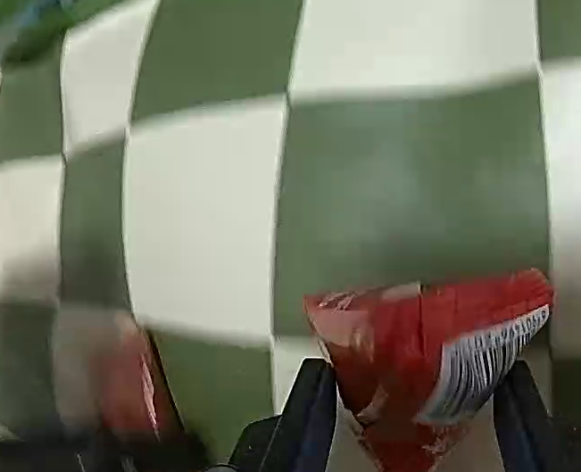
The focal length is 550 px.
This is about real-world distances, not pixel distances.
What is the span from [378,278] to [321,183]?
3.6 centimetres

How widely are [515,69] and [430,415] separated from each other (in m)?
0.098

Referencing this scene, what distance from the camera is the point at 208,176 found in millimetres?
203

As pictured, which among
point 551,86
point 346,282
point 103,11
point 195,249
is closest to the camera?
point 551,86

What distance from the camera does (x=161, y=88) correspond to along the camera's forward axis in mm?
226

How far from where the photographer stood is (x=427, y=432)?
11.2 centimetres

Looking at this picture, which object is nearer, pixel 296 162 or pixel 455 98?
pixel 455 98

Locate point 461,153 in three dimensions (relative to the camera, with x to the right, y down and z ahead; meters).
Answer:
(0.048, -0.023, 0.149)

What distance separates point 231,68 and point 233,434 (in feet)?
0.435

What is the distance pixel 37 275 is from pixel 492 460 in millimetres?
235

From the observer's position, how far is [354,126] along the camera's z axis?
169 mm

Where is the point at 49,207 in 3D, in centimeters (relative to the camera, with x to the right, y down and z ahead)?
(-12.8, -1.4, 27.1)

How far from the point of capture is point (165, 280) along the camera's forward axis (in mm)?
213

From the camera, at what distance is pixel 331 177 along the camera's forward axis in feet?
0.563

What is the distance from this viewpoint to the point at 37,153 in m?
0.284

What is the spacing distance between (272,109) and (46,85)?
176 millimetres

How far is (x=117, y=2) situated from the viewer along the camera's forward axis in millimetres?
255

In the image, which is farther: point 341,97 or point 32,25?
point 32,25

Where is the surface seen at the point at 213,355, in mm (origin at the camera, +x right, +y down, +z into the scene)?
(-28, 42, 194)

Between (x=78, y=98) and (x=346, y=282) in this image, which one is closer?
(x=346, y=282)

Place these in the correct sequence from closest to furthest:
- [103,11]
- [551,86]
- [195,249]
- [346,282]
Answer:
[551,86], [346,282], [195,249], [103,11]

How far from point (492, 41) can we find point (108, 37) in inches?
7.66

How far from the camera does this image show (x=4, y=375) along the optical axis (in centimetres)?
28.0
